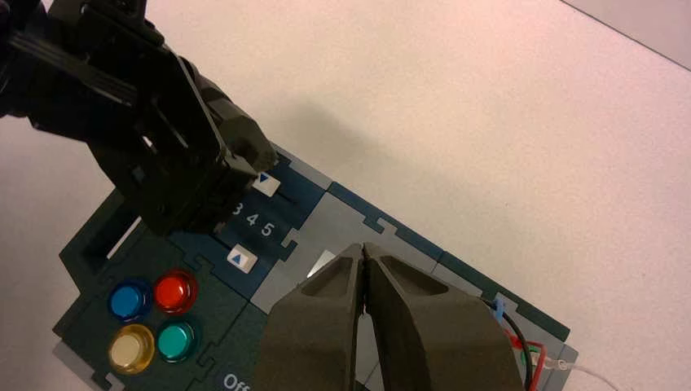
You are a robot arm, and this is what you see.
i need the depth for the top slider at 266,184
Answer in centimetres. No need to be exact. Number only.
26
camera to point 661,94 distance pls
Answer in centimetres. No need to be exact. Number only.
37
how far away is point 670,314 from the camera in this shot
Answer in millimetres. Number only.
310
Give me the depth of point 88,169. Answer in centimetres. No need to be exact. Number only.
38
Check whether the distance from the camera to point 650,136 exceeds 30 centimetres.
yes
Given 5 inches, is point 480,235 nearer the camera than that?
no
